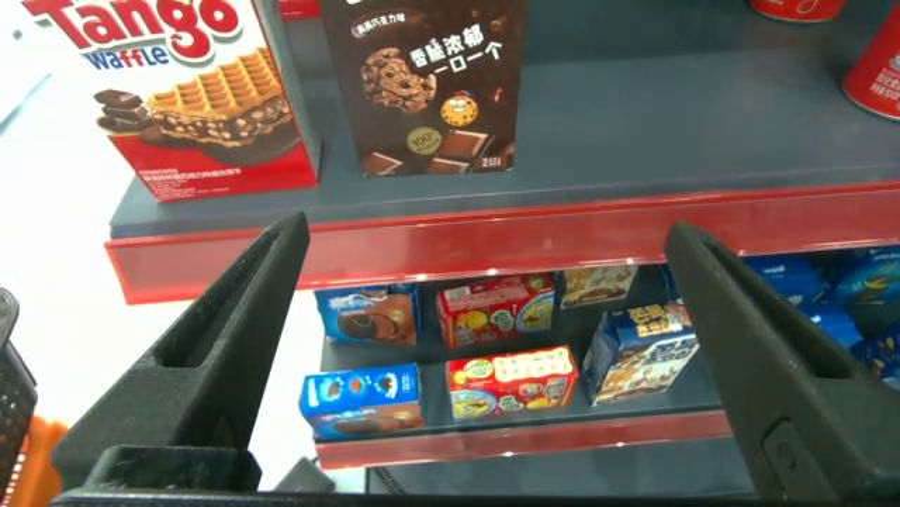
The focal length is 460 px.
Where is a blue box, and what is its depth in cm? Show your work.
Pixel: (357, 402)
Edges: (300, 409), (419, 397)
Size in pixels = √((419 - 300)² + (409 - 397)²) = 120 px
True size ≈ 12.3 cm
Distance = focal length · true size / size in pixels = 460 · 12.3 / 120 = 47.1 cm
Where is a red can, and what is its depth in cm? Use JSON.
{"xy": [873, 78], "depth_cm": 25.2}
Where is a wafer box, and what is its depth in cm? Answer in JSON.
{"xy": [194, 110], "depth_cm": 20.7}
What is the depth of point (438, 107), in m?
0.213
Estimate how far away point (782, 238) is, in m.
0.247
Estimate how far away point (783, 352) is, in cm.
8.3
